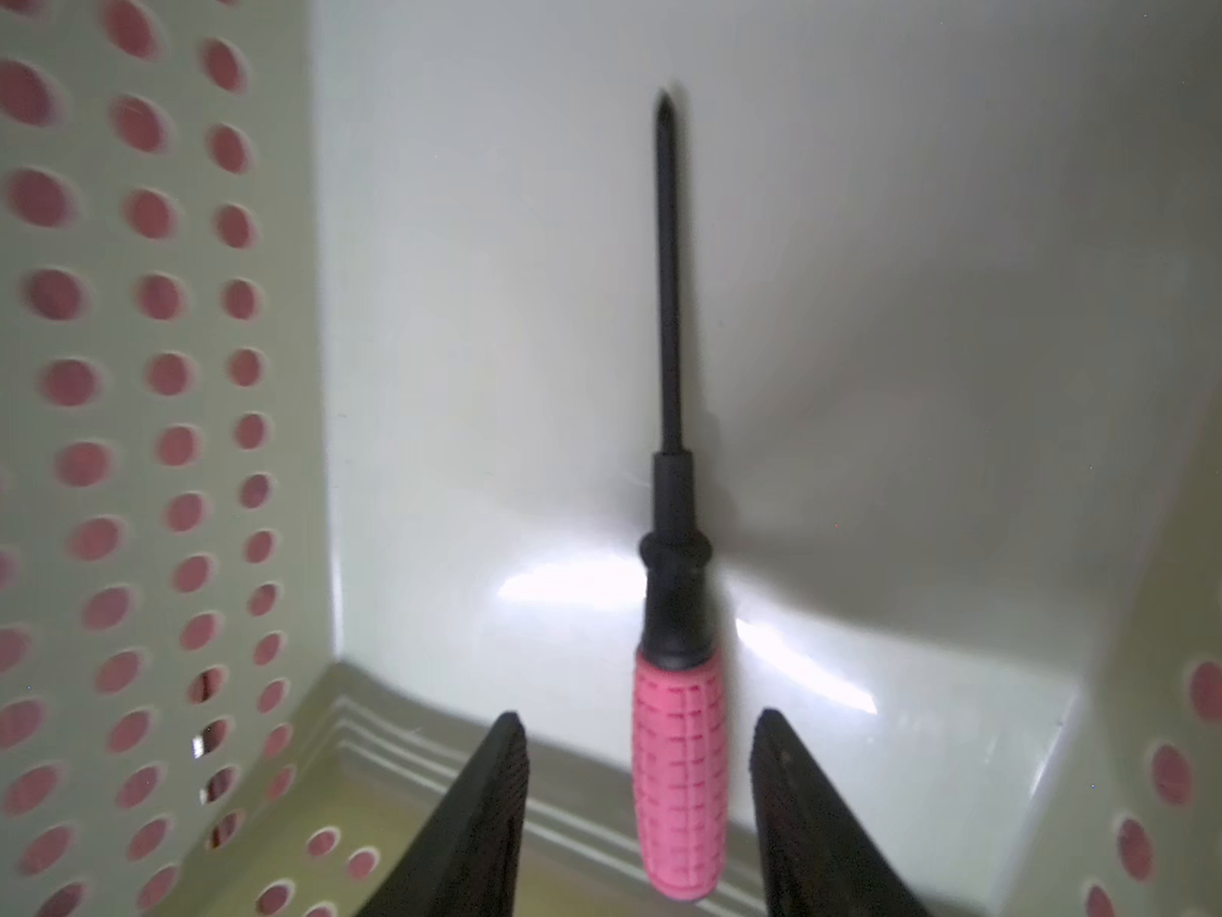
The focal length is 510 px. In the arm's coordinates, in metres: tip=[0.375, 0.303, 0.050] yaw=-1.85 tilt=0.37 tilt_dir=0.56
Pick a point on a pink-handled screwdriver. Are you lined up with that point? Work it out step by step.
Pink-handled screwdriver: at (676, 754)
Spot straight below the gripper: (674, 682)
Gap right in the picture ≈ 0.002 m
Gap up in the picture ≈ -0.016 m
Picture right, in the arm's axes = (cos(yaw), sin(yaw)) = (cos(-1.85), sin(-1.85)) = (-0.276, -0.961)
Picture up, in the arm's axes = (-sin(yaw), cos(yaw)) = (0.961, -0.276)
Move = gap right · picture right + gap up · picture up = 0.002 · (-0.276, -0.961) + (-0.016) · (0.961, -0.276) = (-0.016, 0.002) m
New position = tip + move = (0.375, 0.303) + (-0.016, 0.002) = (0.359, 0.305) m
Length of the move = √((-0.016)² + 0.002²) = 0.016 m
Lined up (within 0.02 m)? 0.016 < 0.02, so yes
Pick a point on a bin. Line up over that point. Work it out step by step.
Bin: at (491, 316)
Spot straight below the gripper: (674, 682)
Gap right in the picture ≈ -0.048 m
Gap up in the picture ≈ 0.072 m
Picture right, in the arm's axes = (cos(yaw), sin(yaw)) = (cos(-1.85), sin(-1.85)) = (-0.276, -0.961)
Picture up, in the arm's axes = (-sin(yaw), cos(yaw)) = (0.961, -0.276)
Move = gap right · picture right + gap up · picture up = -0.048 · (-0.276, -0.961) + 0.072 · (0.961, -0.276) = (0.082, 0.026) m
New position = tip + move = (0.375, 0.303) + (0.082, 0.026) = (0.457, 0.329) m
Length of the move = √(0.082² + 0.026²) = 0.086 m
Lined up before moving (within 0.02 m)? 0.086 ≥ 0.02, so no
